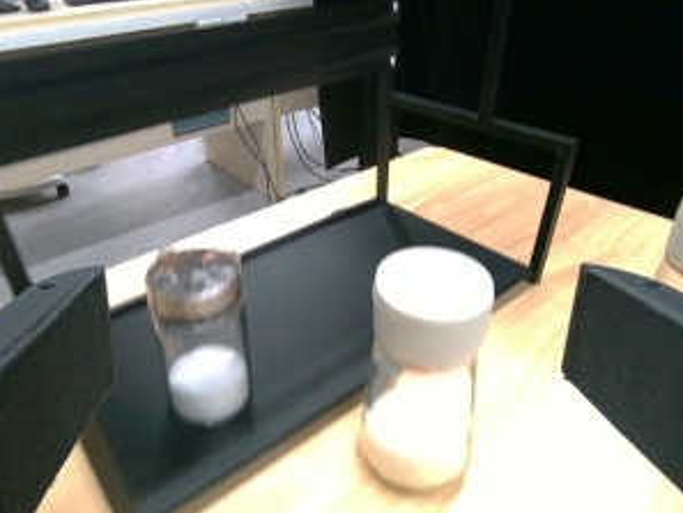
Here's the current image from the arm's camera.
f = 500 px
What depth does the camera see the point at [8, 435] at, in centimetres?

roughly 5.9 cm

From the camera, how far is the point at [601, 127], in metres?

roughly 0.852 m

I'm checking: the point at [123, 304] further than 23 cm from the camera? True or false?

true

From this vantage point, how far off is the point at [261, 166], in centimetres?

roughly 209.0 cm

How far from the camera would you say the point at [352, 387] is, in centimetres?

roughly 34.7 cm

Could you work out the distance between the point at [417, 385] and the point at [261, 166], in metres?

roughly 1.934 m

